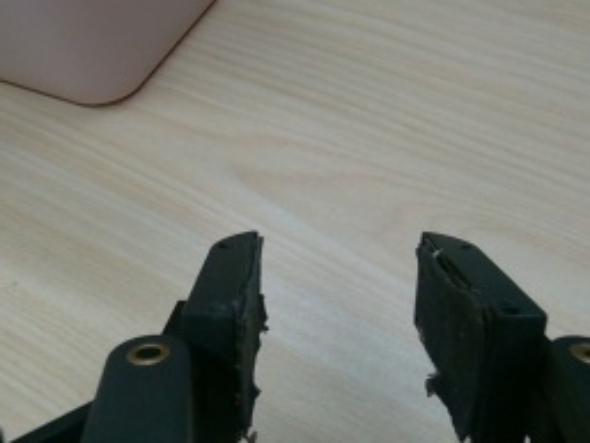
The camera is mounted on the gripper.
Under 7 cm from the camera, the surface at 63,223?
nope
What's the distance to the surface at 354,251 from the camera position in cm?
17.6
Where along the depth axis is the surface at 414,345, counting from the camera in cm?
15.6
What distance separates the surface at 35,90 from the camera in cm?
21.7
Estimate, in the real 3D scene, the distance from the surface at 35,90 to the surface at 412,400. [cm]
19.7
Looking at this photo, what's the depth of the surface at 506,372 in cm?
7.3
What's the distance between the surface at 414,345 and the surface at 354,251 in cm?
3.9
